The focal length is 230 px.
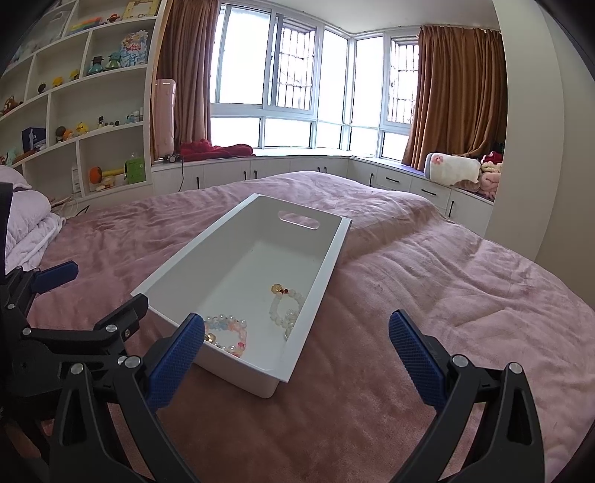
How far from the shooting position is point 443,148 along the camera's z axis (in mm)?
1720

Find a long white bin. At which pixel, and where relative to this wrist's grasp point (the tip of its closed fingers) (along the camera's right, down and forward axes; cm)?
(208, 242), offset (-12.3, -4.3, 16.7)

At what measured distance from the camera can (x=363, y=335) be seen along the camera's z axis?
0.29 meters

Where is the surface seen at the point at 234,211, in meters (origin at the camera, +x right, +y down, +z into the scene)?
(-0.101, -0.056, 0.351)

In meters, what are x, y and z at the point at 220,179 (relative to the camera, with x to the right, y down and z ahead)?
(-0.528, -0.463, 1.460)

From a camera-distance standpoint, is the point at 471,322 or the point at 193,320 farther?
the point at 471,322

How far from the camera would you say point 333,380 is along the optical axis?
0.778ft

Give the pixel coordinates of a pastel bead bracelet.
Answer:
(227, 331)

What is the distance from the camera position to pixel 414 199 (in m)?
0.74

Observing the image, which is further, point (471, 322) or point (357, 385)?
point (471, 322)

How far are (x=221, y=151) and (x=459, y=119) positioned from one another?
2.10 m

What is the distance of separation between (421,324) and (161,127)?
1.69 meters

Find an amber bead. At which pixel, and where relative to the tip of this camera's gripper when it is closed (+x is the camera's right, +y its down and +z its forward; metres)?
(277, 288), offset (-0.034, 0.031, 0.235)

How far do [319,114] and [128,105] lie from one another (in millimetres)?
2225

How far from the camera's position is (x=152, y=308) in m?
0.19

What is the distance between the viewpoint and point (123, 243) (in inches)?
20.25

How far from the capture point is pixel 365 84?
2.28 m

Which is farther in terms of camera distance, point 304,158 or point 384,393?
point 304,158

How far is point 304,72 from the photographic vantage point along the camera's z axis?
2.10 meters

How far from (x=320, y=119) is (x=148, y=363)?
113.43 inches
